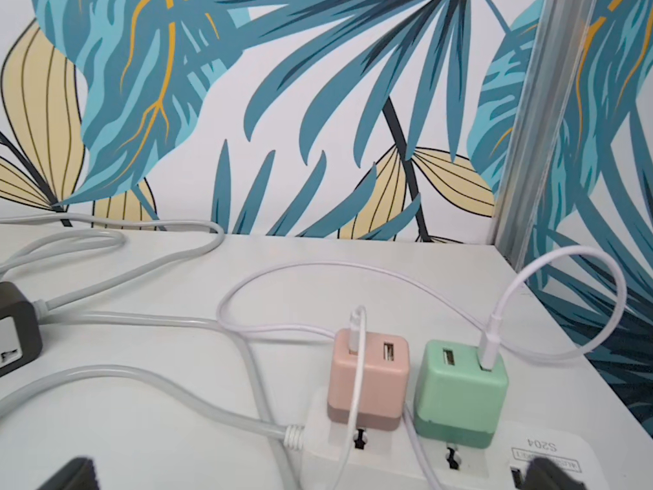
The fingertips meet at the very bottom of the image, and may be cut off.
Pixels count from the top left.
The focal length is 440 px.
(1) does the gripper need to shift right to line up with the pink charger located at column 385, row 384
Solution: yes
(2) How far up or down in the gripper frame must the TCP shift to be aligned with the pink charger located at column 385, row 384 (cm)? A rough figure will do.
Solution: down: 8 cm
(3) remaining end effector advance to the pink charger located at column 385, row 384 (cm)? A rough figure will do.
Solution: 10 cm
